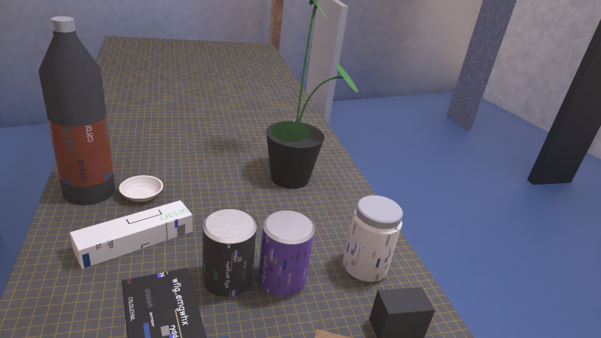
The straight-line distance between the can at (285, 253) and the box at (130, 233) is 0.251 m.
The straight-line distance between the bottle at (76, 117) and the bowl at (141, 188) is 0.191 m.
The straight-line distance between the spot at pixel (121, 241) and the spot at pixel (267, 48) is 1.220 m.
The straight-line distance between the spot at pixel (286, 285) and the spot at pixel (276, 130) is 0.251 m.
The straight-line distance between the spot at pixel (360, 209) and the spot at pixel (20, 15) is 2.396 m.
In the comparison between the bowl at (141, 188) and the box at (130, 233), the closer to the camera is the box.
